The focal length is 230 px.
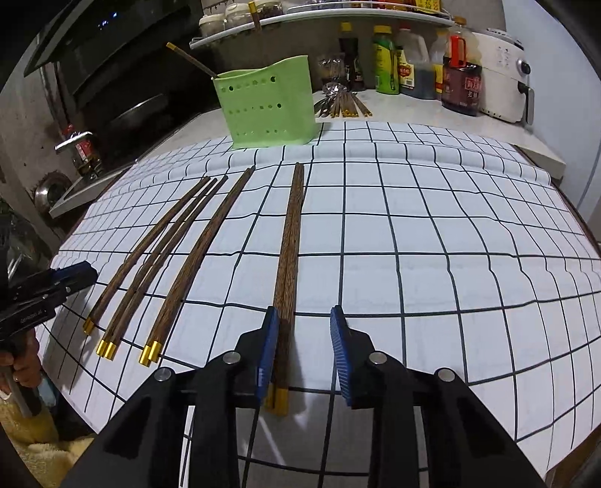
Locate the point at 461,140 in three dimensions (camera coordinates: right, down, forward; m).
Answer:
(0.270, -0.197, 0.290)

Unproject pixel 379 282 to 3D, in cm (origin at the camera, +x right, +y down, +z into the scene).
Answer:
(5.0, 1.7, 14.7)

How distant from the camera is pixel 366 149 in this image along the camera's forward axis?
258mm

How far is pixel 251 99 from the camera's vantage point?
0.270 metres

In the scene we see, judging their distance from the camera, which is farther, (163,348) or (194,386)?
(163,348)

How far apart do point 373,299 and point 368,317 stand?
0.013 m

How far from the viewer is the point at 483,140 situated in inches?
11.67

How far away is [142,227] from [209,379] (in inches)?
10.46

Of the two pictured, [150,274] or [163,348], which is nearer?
[163,348]

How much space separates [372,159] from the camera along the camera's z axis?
0.254m

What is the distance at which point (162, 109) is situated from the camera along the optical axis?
0.556 metres

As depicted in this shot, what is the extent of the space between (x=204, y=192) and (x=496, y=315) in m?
0.317

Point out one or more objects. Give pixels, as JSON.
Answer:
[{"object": "white air fryer", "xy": [503, 79]}]

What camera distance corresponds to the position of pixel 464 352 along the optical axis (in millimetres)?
105

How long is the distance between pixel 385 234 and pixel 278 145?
229mm

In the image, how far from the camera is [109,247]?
22.9cm

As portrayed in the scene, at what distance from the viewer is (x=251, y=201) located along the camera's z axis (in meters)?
0.231

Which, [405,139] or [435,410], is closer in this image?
[435,410]
